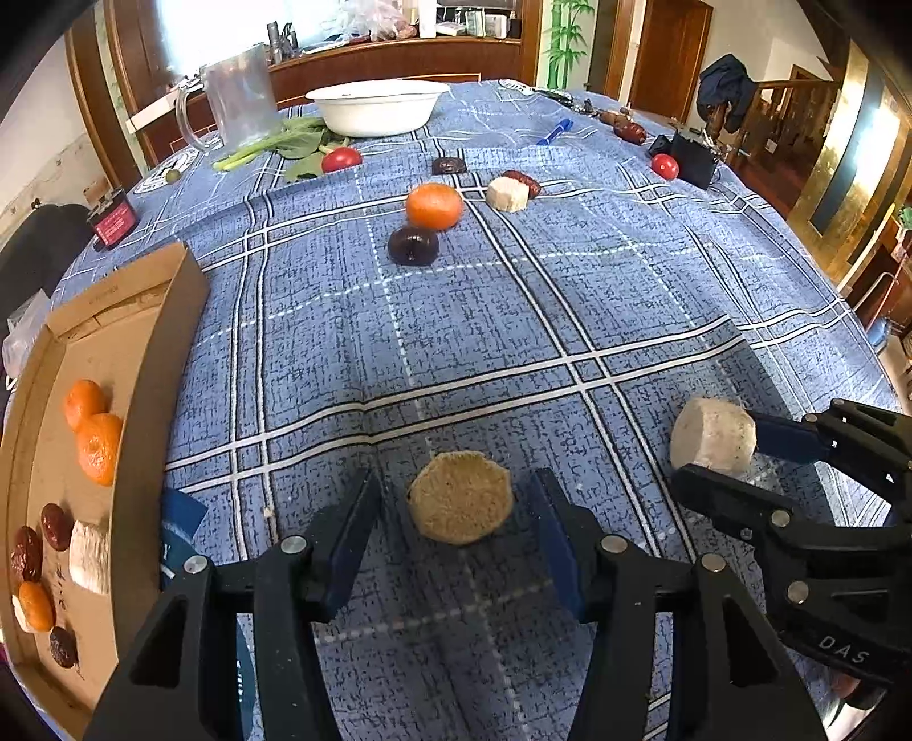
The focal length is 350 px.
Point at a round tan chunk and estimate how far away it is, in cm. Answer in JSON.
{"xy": [460, 497], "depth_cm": 10.2}
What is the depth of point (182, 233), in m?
0.198
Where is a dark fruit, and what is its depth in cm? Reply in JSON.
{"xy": [413, 245], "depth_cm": 17.3}
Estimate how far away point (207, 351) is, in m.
0.154
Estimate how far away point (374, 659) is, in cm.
9.0
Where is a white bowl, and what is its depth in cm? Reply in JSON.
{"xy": [362, 109], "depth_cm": 24.4}
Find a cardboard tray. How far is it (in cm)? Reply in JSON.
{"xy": [159, 286], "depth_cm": 16.5}
